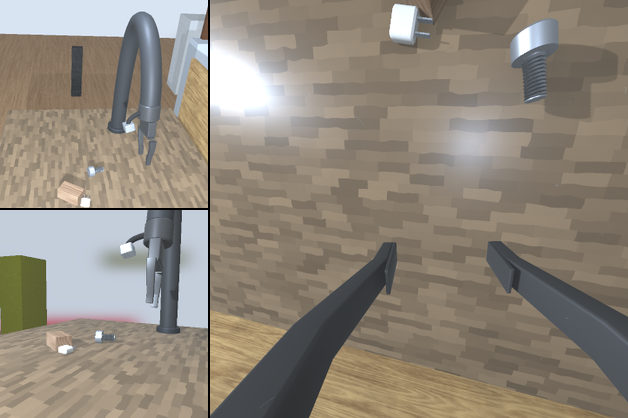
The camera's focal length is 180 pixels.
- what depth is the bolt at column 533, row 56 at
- 6.6 inches
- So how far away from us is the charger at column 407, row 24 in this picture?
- 7.5 inches
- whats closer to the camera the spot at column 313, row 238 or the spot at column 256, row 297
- the spot at column 313, row 238
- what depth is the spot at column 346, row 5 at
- 8.3 inches
